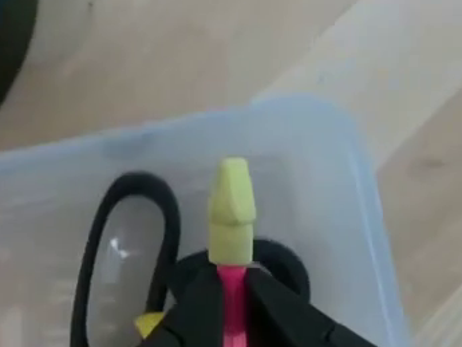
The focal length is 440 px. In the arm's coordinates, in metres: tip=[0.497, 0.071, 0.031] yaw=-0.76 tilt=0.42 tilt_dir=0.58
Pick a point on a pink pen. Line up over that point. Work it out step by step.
Pink pen: pixel (231, 235)
Going straight down, the gripper lands at: (213, 272)
Error right in the image ≈ -0.002 m
Error up in the image ≈ 0.012 m
Image right, in the arm's axes = (cos(yaw), sin(yaw)) = (cos(-0.76), sin(-0.76)) = (0.725, -0.689)
Image up, in the arm's axes = (-sin(yaw), cos(yaw)) = (0.689, 0.725)
Move = error right × image right + error up × image up = -0.002 × (0.725, -0.689) + 0.012 × (0.689, 0.725) = (0.007, 0.010) m
New position = tip + move = (0.497, 0.071) + (0.007, 0.010) = (0.504, 0.081) m
Length of the move = √(0.007² + 0.010²) = 0.012 m
Lined up before the move (within 0.02 m)? 0.012 < 0.02, so yes
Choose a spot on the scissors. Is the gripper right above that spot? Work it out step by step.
Scissors: pixel (121, 263)
Going straight down, the gripper lands at: (213, 272)
Error right in the image ≈ -0.028 m
Error up in the image ≈ 0.003 m
Image right, in the arm's axes = (cos(yaw), sin(yaw)) = (cos(-0.76), sin(-0.76)) = (0.725, -0.689)
Image up, in the arm's axes = (-sin(yaw), cos(yaw)) = (0.689, 0.725)
Move = error right × image right + error up × image up = -0.028 × (0.725, -0.689) + 0.003 × (0.689, 0.725) = (-0.018, 0.021) m
New position = tip + move = (0.497, 0.071) + (-0.018, 0.021) = (0.479, 0.092) m
Length of the move = √((-0.018)² + 0.021²) = 0.028 m
Lined up (within 0.02 m)? 0.028 ≥ 0.02, so no
